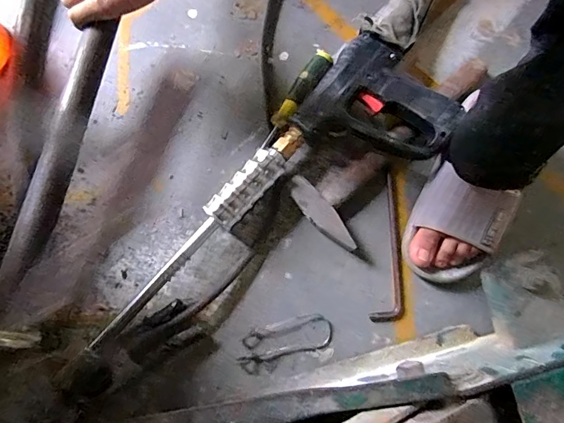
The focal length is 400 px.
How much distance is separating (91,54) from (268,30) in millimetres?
240

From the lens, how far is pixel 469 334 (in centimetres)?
46.3

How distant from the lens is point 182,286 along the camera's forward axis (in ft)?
1.589

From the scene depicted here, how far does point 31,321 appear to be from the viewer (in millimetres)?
458

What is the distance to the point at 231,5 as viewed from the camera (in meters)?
0.547

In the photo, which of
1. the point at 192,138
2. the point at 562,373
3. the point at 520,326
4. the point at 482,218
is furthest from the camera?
the point at 192,138

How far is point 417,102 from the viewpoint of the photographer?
1.557ft

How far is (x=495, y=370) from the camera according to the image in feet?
1.195

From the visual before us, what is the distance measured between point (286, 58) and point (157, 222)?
275mm

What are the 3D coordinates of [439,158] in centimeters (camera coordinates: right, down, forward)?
(19.5, -6.5, 49.7)

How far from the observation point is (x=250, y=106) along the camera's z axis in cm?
52.2

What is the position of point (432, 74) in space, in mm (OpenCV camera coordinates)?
(201, -182, 535)

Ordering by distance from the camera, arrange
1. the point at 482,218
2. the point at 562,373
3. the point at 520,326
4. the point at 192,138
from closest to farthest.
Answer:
1. the point at 562,373
2. the point at 520,326
3. the point at 482,218
4. the point at 192,138

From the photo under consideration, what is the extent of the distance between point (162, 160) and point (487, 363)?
16.98 inches

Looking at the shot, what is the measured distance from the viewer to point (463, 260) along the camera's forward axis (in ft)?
1.554

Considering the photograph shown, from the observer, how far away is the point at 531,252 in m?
0.409

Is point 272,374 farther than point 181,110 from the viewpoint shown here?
No

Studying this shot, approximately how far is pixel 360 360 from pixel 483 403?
15.1 cm

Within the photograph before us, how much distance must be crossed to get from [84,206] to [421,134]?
1.414 ft

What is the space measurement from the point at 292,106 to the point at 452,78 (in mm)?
209

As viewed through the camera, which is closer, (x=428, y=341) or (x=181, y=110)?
(x=428, y=341)

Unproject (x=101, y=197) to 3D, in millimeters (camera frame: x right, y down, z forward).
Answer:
(-228, -17, 508)

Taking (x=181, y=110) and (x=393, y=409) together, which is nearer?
(x=393, y=409)
